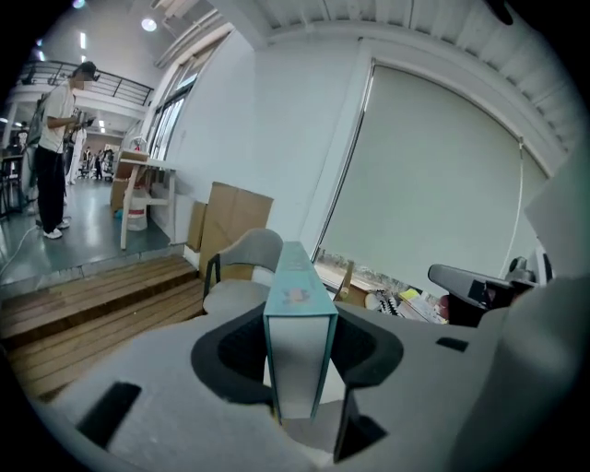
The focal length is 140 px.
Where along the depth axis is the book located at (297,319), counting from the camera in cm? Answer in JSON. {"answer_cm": 7.5}
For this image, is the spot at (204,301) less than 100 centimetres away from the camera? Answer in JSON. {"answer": true}
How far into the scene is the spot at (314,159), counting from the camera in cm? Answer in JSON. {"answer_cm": 80.5}
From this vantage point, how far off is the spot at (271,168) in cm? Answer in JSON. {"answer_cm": 91.5}
